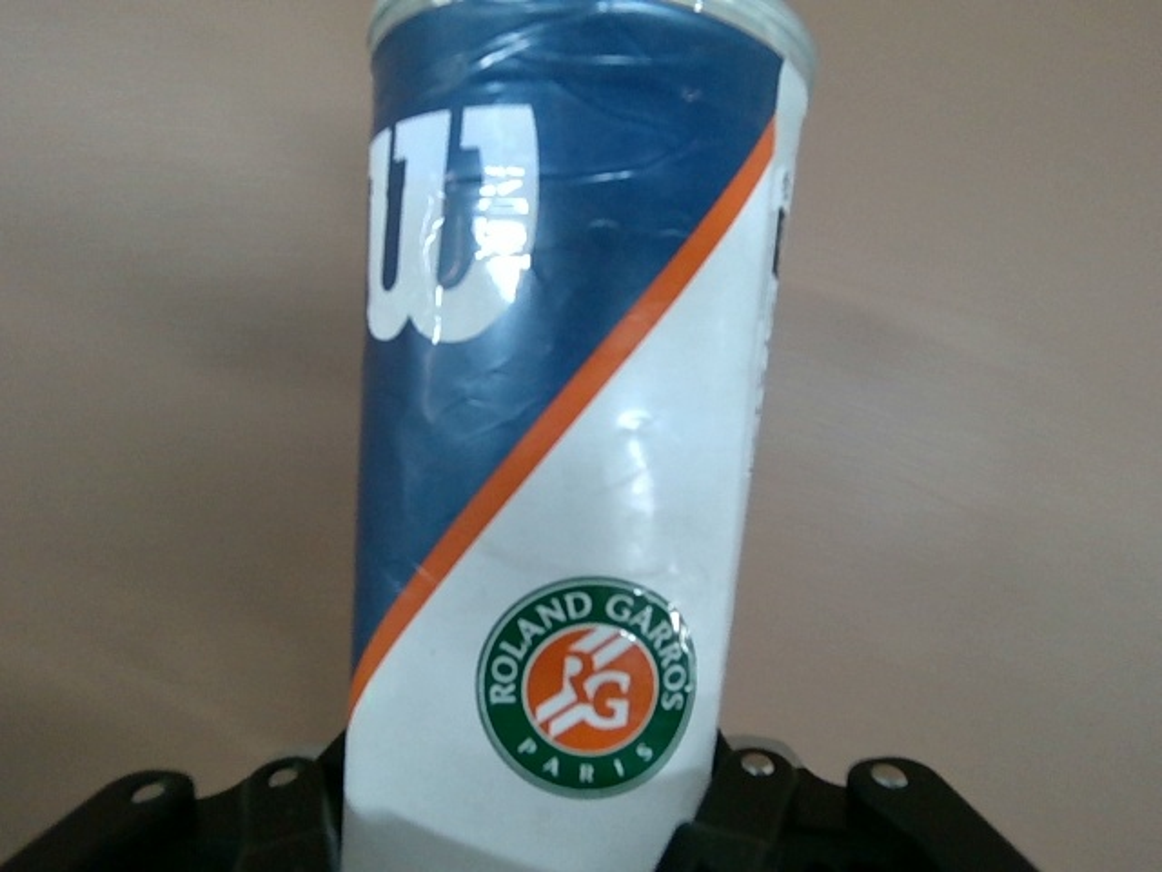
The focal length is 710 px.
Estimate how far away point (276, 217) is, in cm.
23.9
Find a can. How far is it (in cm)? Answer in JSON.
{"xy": [563, 416], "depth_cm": 9.1}
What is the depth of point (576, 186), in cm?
8.8
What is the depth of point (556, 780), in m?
0.095
